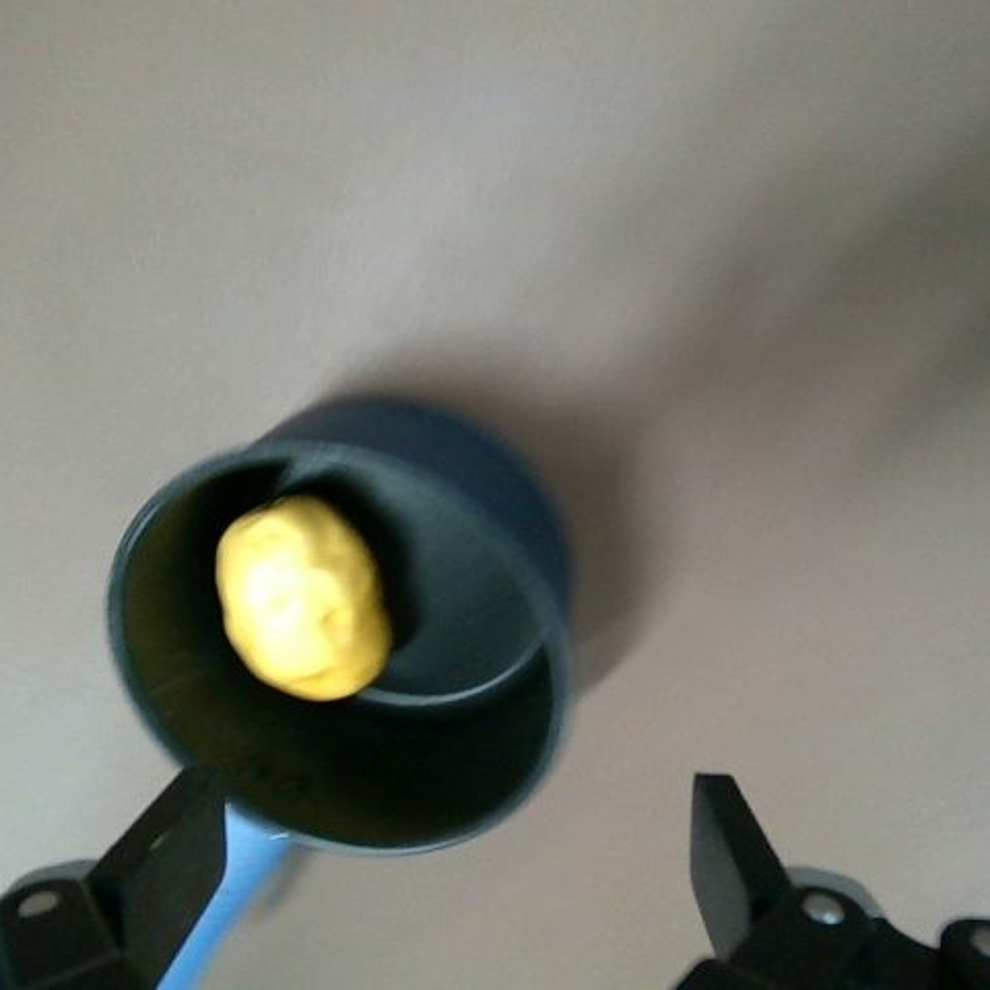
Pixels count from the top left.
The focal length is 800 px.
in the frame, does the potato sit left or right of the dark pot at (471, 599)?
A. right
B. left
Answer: B
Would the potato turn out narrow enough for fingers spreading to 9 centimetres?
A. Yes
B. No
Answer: A
